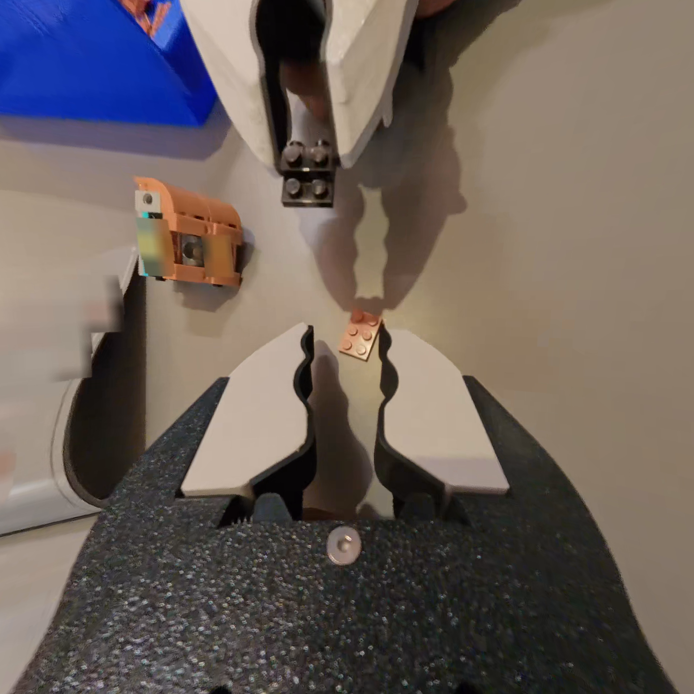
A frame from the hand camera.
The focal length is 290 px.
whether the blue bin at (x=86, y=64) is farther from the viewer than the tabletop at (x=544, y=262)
Yes
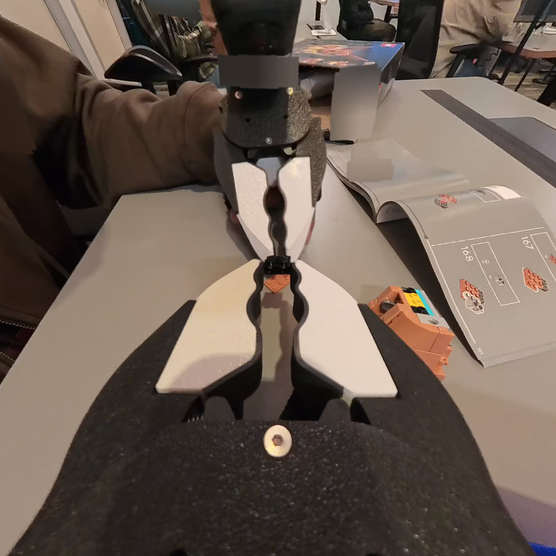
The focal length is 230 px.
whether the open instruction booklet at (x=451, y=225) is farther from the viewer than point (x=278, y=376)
Yes
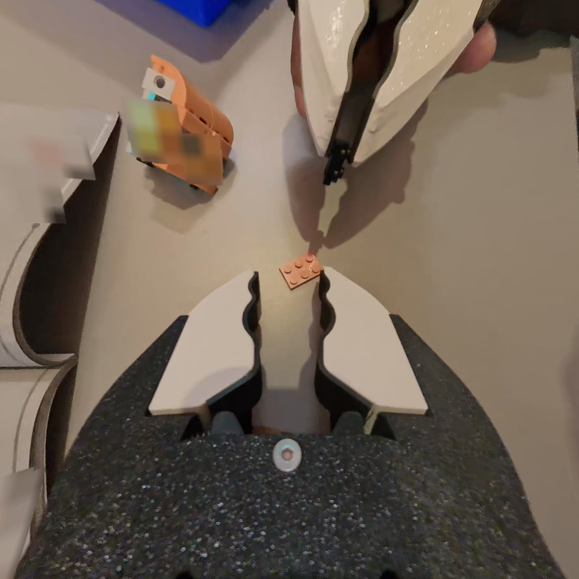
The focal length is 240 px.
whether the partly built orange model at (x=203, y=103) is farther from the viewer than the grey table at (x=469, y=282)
No
